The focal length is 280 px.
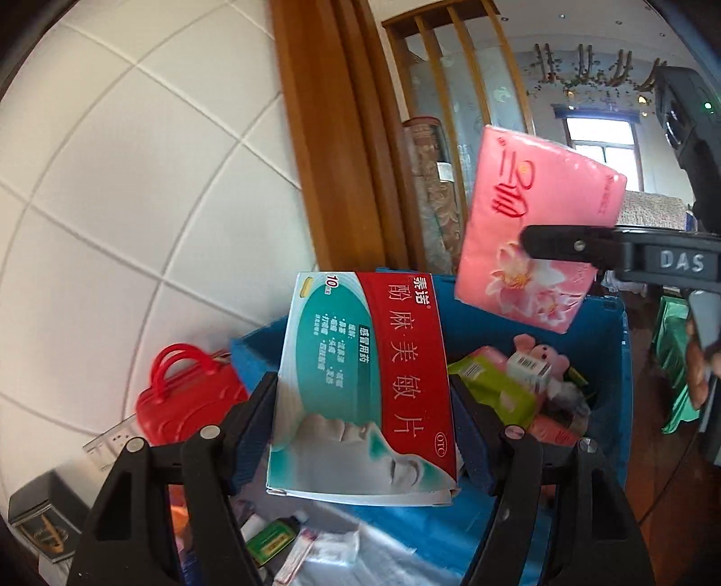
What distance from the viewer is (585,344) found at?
352 mm

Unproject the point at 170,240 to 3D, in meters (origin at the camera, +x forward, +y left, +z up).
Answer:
(0.514, 0.431, 0.147)

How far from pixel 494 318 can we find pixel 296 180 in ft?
2.19

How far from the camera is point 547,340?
1.329ft

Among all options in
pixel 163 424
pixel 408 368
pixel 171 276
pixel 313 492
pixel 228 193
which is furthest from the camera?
pixel 228 193

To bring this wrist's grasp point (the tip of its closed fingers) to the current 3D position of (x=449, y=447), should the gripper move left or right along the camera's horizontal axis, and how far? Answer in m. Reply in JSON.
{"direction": "right", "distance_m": 0.034}

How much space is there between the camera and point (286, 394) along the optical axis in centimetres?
10.0

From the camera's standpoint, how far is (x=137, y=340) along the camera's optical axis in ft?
1.55

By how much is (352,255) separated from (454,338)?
0.42 m

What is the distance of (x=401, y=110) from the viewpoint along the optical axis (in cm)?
117.0

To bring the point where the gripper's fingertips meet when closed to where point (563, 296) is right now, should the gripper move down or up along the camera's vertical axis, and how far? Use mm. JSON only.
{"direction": "up", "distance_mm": 40}

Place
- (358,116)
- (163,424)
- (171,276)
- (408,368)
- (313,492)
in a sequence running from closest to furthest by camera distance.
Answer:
1. (313,492)
2. (408,368)
3. (163,424)
4. (171,276)
5. (358,116)

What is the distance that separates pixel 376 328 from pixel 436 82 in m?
1.58

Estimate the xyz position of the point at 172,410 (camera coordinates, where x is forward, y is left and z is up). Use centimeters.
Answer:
(41.1, 35.5, -20.0)

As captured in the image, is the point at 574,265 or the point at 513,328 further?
the point at 513,328

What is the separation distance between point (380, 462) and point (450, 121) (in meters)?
1.53

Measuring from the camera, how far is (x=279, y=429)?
0.09m

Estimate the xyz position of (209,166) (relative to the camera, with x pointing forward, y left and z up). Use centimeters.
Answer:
(55.3, 37.2, 34.6)

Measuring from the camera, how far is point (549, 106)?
2.22 meters

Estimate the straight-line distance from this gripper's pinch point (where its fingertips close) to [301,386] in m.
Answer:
0.04

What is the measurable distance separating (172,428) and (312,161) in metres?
0.71

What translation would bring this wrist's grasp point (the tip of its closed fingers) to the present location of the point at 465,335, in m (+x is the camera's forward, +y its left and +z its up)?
(0.403, -0.216, -0.027)

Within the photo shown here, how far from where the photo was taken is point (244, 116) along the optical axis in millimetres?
590

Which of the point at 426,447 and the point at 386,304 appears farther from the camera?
the point at 386,304

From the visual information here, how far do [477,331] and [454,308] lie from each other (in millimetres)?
68

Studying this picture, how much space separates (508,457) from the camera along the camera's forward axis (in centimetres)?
6.2
